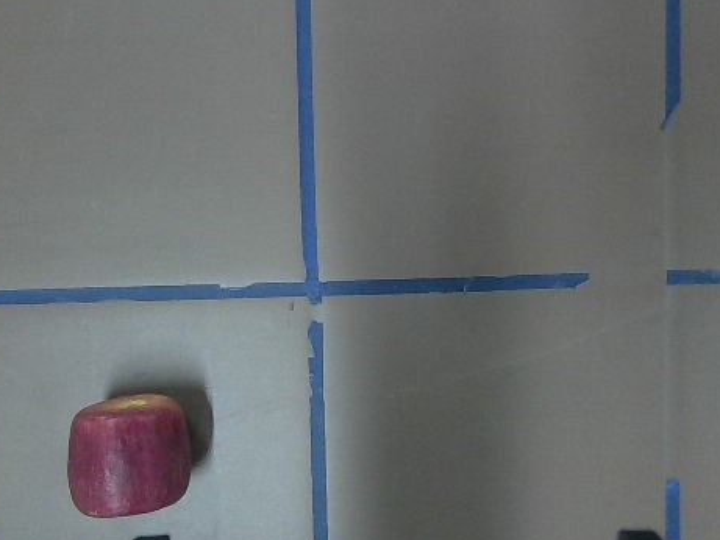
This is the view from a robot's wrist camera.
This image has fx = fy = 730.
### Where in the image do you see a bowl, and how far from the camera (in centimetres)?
I don't see a bowl.

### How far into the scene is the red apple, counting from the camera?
Approximately 43.2 cm.

